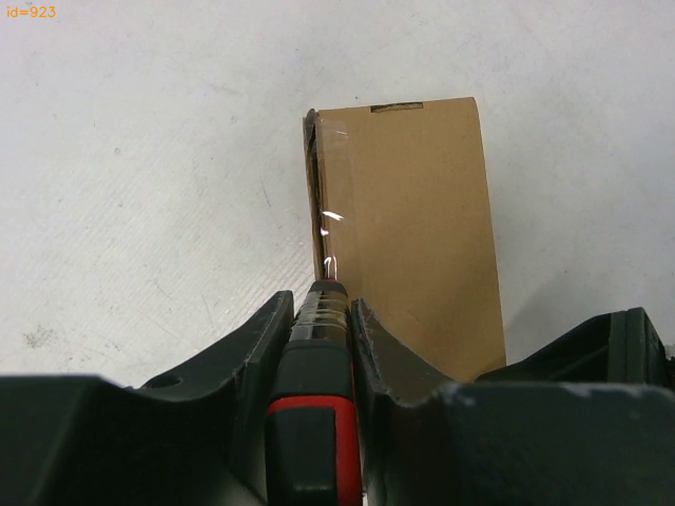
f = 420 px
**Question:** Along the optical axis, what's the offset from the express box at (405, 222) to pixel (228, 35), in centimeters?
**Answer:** 5.8 centimetres

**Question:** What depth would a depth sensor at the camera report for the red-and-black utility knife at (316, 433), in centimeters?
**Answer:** 7.8 centimetres

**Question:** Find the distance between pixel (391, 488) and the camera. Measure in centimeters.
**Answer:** 6.2 centimetres

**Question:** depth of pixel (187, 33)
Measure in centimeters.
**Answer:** 29.6 centimetres

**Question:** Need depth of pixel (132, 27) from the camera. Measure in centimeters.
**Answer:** 29.7 centimetres

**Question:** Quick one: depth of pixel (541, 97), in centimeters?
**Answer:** 28.5 centimetres

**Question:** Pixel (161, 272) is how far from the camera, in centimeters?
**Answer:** 28.4 centimetres

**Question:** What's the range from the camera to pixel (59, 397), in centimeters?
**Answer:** 3.3 centimetres

